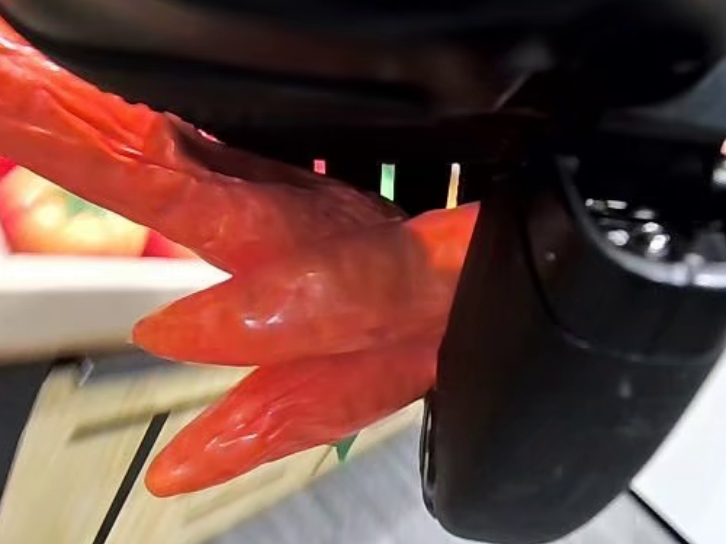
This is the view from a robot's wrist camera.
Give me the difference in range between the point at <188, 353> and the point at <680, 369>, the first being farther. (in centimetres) About 4.8 cm.
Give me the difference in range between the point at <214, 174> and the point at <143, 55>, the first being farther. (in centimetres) About 3.8 cm.
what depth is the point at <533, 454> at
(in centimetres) About 5.9 cm.
